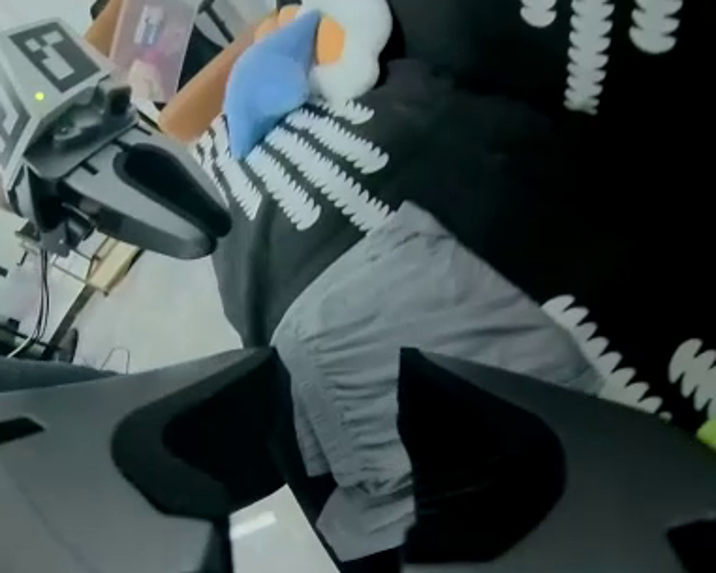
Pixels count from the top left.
**Given the point at x=354, y=228 and the point at x=331, y=119, return the one farther from the camera.**
The point at x=331, y=119

**Find the distance between the point at x=482, y=38 and the camera. (in cm)**
Roughly 28.1 cm

**I'd like to know which is nearer the camera: the point at x=297, y=104 or the point at x=403, y=139.**
The point at x=403, y=139

**Compute the depth of the point at x=401, y=47 in camera coordinates. (in cm)**
Roughly 41.2 cm

**Please report the distance between the lens and the point at x=320, y=170. (in cm)**
Roughly 43.3 cm

**Length of the straight line joining the point at x=354, y=228 and the point at x=331, y=119? (in cm)**
Roughly 25.8 cm

**What's the 3D distance the point at x=401, y=47 to the point at x=403, y=139? (in cm)**
Roughly 22.3 cm

